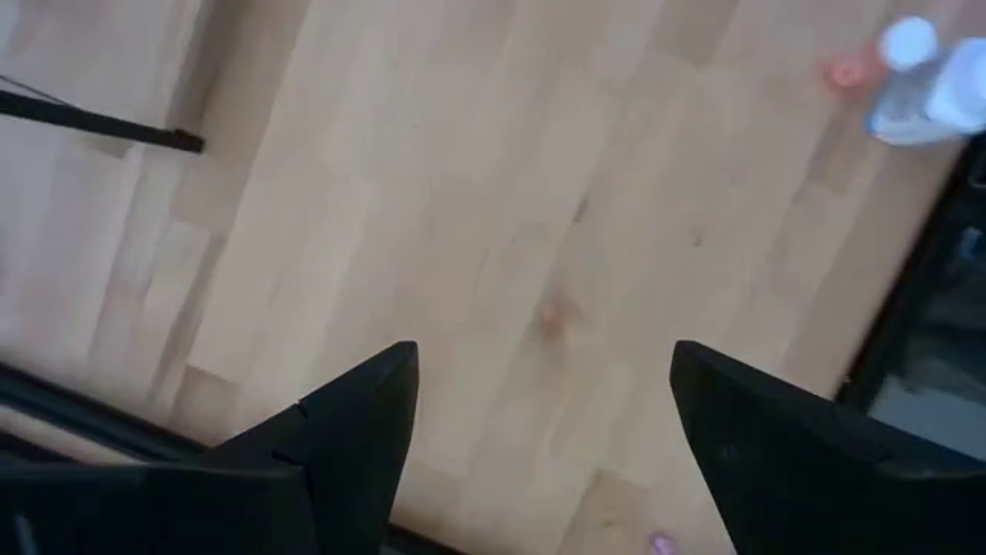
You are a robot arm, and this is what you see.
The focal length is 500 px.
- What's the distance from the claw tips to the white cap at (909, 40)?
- The white cap at (909, 40) is 33.8 cm away.
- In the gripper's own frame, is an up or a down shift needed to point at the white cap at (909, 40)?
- Move up.
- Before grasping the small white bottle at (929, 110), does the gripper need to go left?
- Nope.
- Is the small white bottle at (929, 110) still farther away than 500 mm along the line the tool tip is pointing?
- Nope.
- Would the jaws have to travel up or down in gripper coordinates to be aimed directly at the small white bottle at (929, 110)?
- It's up.
